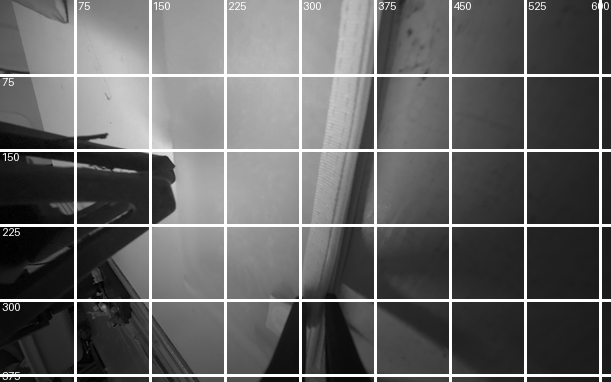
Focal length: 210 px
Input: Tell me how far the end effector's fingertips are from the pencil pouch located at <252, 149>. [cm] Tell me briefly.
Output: approx 7.6 cm
